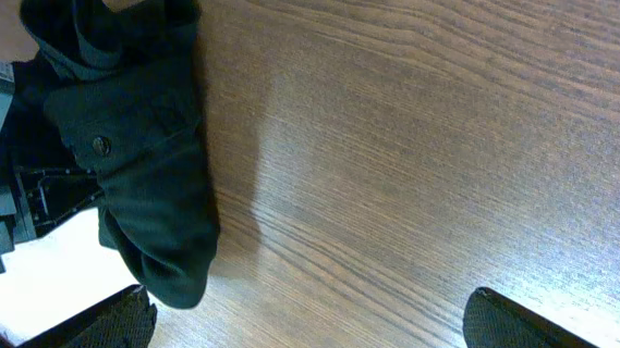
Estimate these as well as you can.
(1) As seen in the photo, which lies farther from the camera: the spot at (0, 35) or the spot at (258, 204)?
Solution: the spot at (0, 35)
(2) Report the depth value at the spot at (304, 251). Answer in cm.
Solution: 26.2 cm
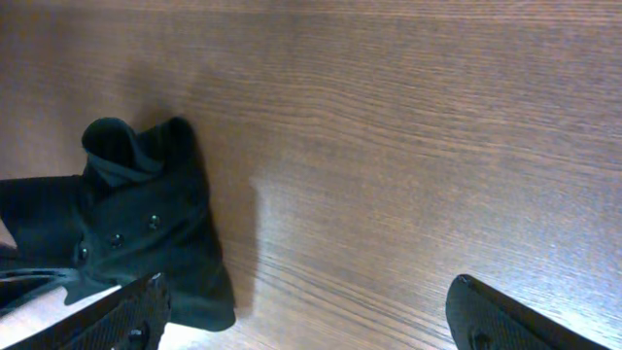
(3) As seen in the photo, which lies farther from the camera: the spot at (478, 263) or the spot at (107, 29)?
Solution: the spot at (107, 29)
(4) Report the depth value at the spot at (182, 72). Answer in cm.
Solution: 34.4 cm
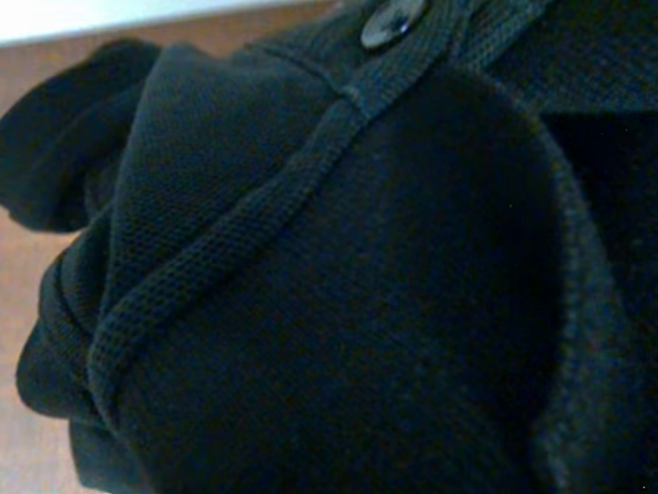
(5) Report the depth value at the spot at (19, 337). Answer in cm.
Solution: 30.3 cm
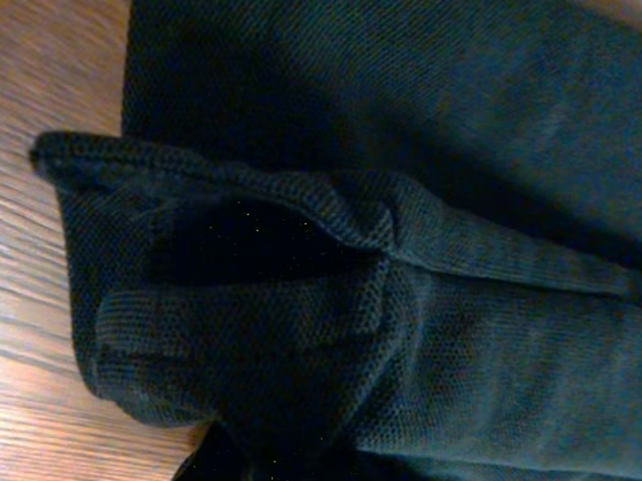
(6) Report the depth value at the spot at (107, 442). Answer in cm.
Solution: 11.9 cm
